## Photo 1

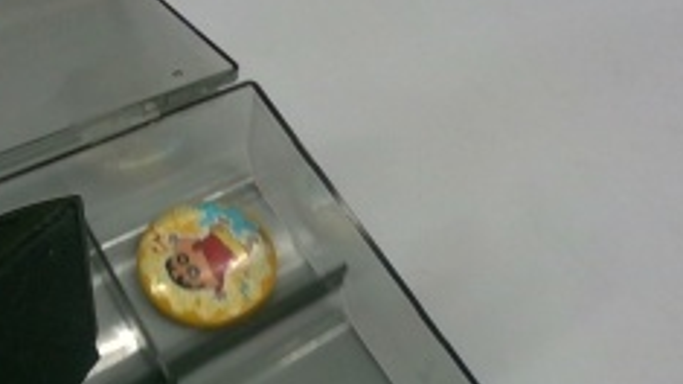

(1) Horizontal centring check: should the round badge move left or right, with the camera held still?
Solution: Right.
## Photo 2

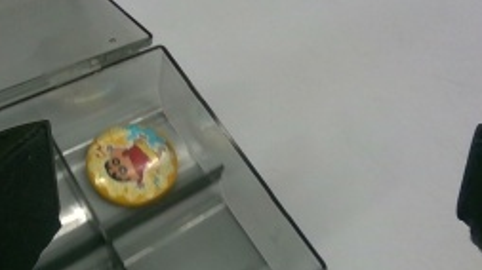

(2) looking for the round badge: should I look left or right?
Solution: Left.
